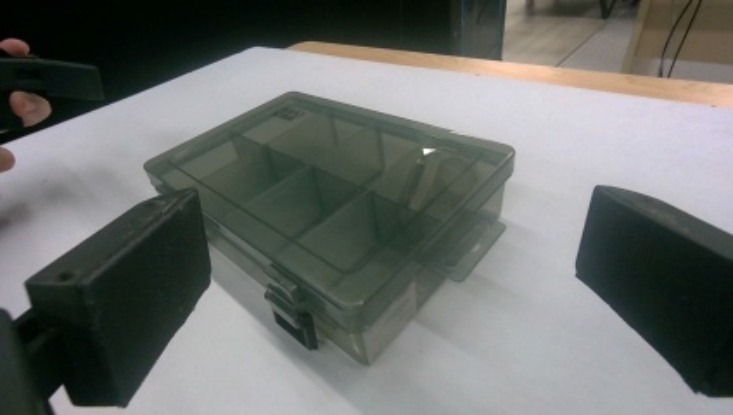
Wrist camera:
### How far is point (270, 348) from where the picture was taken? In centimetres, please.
18.1

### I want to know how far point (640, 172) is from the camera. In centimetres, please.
24.5

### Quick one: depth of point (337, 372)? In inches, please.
6.6

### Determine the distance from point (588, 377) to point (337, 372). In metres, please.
0.104

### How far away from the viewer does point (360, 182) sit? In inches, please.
8.2

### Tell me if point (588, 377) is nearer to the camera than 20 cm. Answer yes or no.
Yes.

